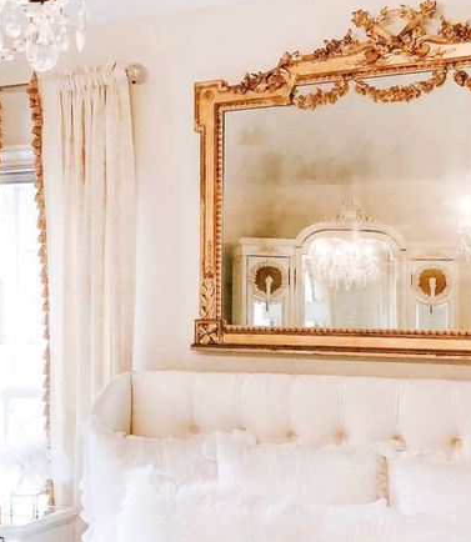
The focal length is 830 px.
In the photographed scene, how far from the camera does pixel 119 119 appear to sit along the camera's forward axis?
10.2 ft

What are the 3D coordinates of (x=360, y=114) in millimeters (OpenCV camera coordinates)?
(411, -516, 2773)

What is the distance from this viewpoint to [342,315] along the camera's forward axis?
2744 millimetres

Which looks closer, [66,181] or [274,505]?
[274,505]

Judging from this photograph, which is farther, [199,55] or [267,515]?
[199,55]

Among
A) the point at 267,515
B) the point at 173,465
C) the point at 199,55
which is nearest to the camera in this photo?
the point at 267,515

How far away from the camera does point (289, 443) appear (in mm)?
2548

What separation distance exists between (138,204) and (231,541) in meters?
1.46

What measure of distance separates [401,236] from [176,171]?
883mm

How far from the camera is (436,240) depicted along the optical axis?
2.64m

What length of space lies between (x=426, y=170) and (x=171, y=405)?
1146 mm

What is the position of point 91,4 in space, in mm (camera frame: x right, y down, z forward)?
(-535, -991, 3111)

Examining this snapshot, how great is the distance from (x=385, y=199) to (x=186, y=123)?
81 centimetres

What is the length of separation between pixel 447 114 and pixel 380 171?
0.27m

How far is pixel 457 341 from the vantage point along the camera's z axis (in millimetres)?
2580

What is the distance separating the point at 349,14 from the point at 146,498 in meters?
1.71

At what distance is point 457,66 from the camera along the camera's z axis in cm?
264

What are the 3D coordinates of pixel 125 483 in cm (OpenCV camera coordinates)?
(-34, 66, 256)

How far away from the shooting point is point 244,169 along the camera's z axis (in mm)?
2943

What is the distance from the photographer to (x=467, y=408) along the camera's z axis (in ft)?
8.01

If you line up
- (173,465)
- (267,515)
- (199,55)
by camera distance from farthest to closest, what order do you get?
(199,55) > (173,465) > (267,515)

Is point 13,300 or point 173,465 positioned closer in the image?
point 173,465

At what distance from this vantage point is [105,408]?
9.17 ft
